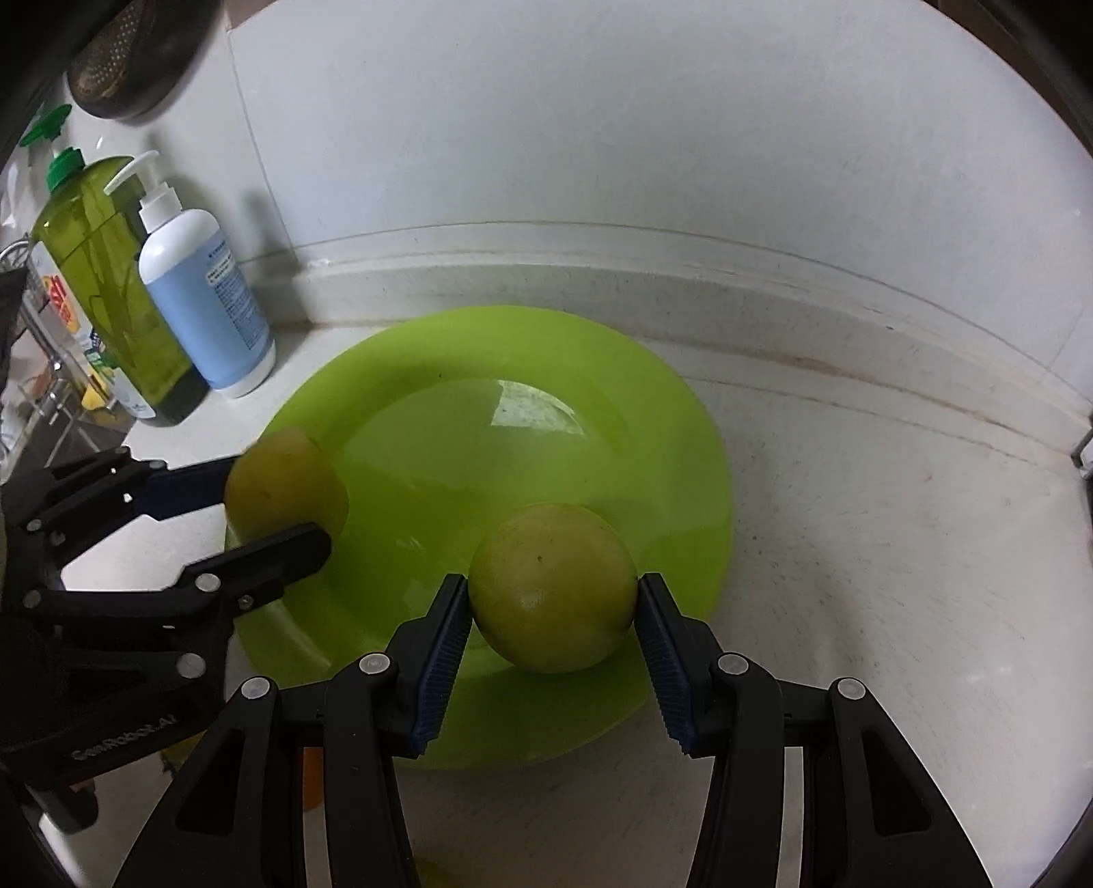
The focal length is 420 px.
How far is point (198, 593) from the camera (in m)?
0.076
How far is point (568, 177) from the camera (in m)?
0.175
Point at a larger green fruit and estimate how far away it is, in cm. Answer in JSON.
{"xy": [552, 578], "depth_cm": 9.9}
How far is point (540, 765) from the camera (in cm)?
11.7
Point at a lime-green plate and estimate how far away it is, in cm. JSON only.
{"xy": [453, 421], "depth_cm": 19.5}
